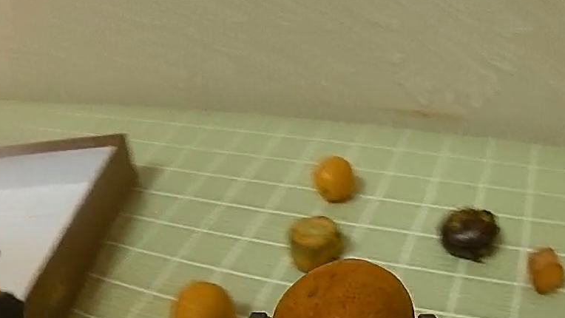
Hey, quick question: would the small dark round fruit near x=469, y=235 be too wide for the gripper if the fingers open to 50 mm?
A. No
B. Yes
A
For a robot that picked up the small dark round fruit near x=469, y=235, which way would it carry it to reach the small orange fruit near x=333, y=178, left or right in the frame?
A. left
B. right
A
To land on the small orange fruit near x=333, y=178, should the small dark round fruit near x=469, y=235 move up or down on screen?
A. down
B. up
B
